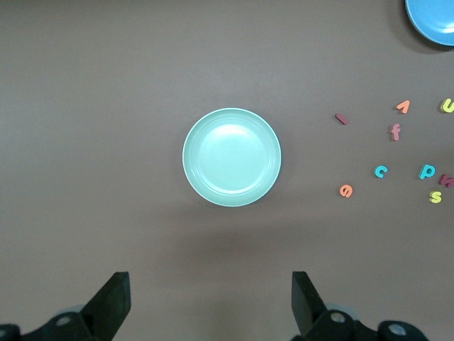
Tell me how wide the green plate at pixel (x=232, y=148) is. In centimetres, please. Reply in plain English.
The green plate at pixel (x=232, y=148) measures 19.6cm across.
